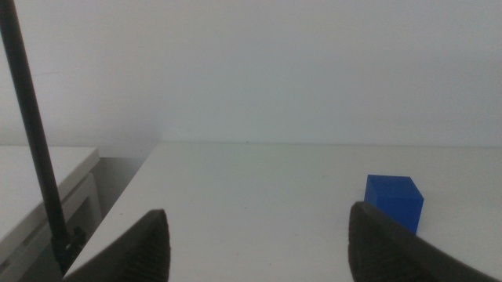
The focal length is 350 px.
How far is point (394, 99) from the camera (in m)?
0.618
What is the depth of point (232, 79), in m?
0.624
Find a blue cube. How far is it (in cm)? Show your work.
Location: (392, 201)
Opposite edges: (368, 175), (421, 212)
Size in the image = √((421 - 368)² + (212 - 175)²) = 65 px
Actual size ≈ 7.1 cm
Distance from the camera = focal length × actual size / size in the image = 350 × 7.1 / 65 = 38.2 cm
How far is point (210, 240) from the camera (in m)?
0.416
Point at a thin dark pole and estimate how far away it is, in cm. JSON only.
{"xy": [32, 124], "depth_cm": 43.5}
